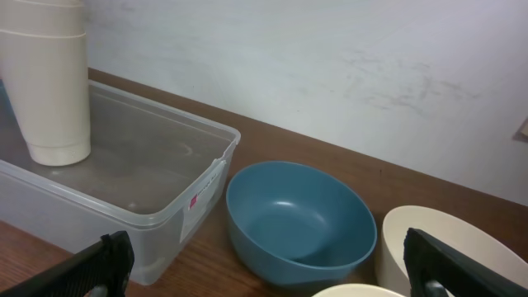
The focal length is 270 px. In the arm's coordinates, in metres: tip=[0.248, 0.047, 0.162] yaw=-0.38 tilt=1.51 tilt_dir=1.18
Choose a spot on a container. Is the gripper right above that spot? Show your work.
Container: at (142, 189)
Spot straight below the gripper: below the picture
Offset right in the picture ≈ -0.129 m
Offset up in the picture ≈ 0.220 m
Picture right, in the arm's axes = (cos(yaw), sin(yaw)) = (cos(-0.38), sin(-0.38)) = (0.929, -0.371)
Picture up, in the arm's axes = (-sin(yaw), cos(yaw)) = (0.371, 0.929)
Move = offset right * picture right + offset up * picture up = -0.129 * (0.929, -0.371) + 0.220 * (0.371, 0.929) = (-0.038, 0.252) m
New position = tip + move = (0.248, 0.047) + (-0.038, 0.252) = (0.210, 0.299) m
Distance to move = sqrt((-0.038)^2 + 0.252^2) = 0.255 m
Lined up (within 0.02 m)? 0.255 >= 0.02, so no
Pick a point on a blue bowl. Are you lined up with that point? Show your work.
Blue bowl: at (303, 235)
Spot straight below the gripper: below the picture
Offset right in the picture ≈ 0.089 m
Offset up in the picture ≈ 0.184 m
Picture right, in the arm's axes = (cos(yaw), sin(yaw)) = (cos(-0.38), sin(-0.38)) = (0.929, -0.371)
Picture up, in the arm's axes = (-sin(yaw), cos(yaw)) = (0.371, 0.929)
Move = offset right * picture right + offset up * picture up = 0.089 * (0.929, -0.371) + 0.184 * (0.371, 0.929) = (0.151, 0.138) m
New position = tip + move = (0.248, 0.047) + (0.151, 0.138) = (0.399, 0.185) m
Distance to move = sqrt(0.151^2 + 0.138^2) = 0.205 m
Lined up (within 0.02 m)? 0.205 >= 0.02, so no
